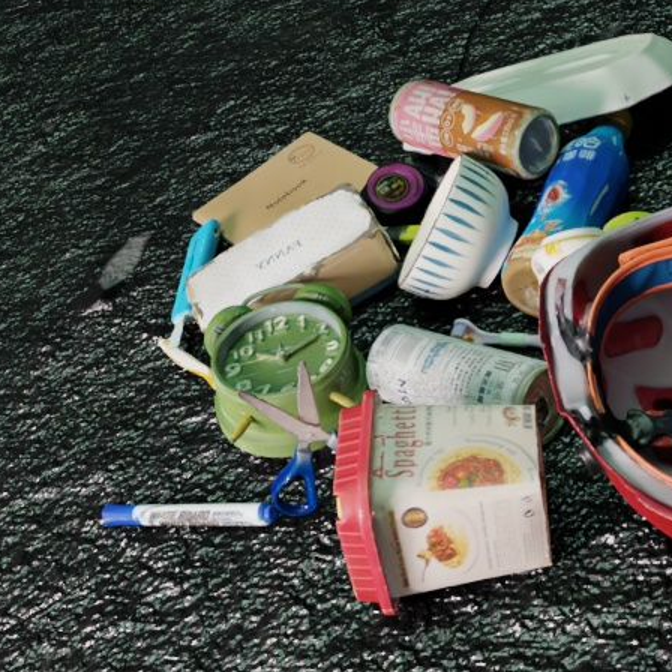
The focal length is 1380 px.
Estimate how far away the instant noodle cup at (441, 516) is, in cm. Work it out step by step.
Edges: (393, 405), (393, 614)
Real span ≈ 13.1 cm
Apparent span = 614 − 405 = 209 px
Depth = focal length × real span ÷ apparent span = 1380 × 13.1 ÷ 209 = 86.5 cm
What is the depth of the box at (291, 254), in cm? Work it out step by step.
Edges: (195, 319), (381, 226)
Real span ≈ 17.2 cm
Apparent span = √((381 − 195)² + (319 − 226)²) = 208 px
Depth = focal length × real span ÷ apparent span = 1380 × 17.2 ÷ 208 = 114.1 cm
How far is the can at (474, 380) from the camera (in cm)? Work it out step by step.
Edges: (367, 356), (556, 405)
Real span ≈ 13.8 cm
Apparent span = √((556 − 367)² + (405 − 356)²) = 195 px
Depth = focal length × real span ÷ apparent span = 1380 × 13.8 ÷ 195 = 97.7 cm
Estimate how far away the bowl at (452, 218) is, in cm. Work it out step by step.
Edges: (484, 164), (416, 296)
Real span ≈ 11.7 cm
Apparent span = √((484 − 416)² + (296 − 164)²) = 148 px
Depth = focal length × real span ÷ apparent span = 1380 × 11.7 ÷ 148 = 109.1 cm
